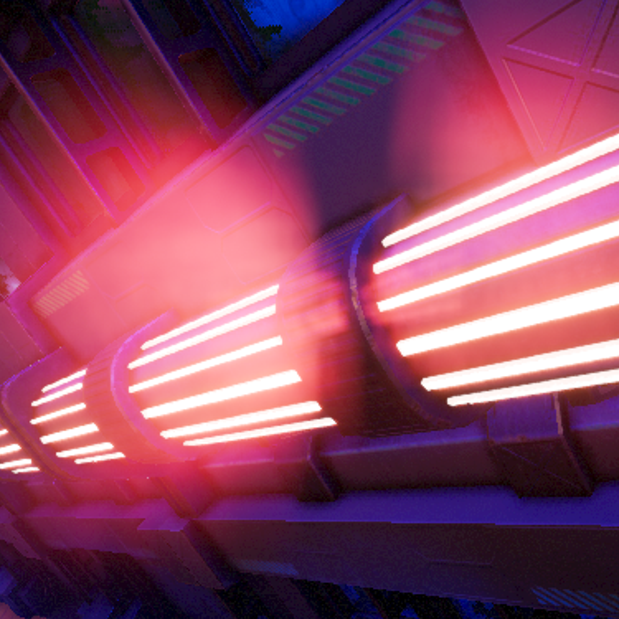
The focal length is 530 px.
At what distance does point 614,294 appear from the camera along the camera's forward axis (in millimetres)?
1261

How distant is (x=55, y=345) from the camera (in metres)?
4.57

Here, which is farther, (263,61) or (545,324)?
(263,61)

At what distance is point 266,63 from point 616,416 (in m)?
2.60

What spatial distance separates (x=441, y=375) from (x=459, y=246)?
1.51 ft

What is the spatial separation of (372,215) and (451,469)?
6.24 ft

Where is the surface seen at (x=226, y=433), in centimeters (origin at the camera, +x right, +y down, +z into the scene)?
(-42, 65, 283)

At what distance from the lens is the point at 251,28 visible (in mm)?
2910

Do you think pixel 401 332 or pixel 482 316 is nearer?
pixel 482 316

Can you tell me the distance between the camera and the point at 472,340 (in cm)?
160

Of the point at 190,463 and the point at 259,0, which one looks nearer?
the point at 259,0

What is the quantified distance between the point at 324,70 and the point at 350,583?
355 cm

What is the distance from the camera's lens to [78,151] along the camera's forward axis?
3467mm

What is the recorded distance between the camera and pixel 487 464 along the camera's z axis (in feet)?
9.76

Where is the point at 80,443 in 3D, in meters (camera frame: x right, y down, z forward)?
(-1.60, 0.94, 3.90)

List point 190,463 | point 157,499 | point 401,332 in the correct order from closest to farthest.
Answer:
point 401,332, point 190,463, point 157,499

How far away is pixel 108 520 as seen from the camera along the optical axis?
6287mm

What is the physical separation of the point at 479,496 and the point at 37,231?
161 inches

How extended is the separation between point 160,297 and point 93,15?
73.8 inches

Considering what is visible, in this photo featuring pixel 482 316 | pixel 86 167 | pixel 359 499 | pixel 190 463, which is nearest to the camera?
pixel 482 316

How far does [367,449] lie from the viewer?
3.53 m

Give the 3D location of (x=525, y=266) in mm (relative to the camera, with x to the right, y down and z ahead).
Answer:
(593, -117, 1391)

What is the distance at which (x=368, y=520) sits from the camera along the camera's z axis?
3.43 meters
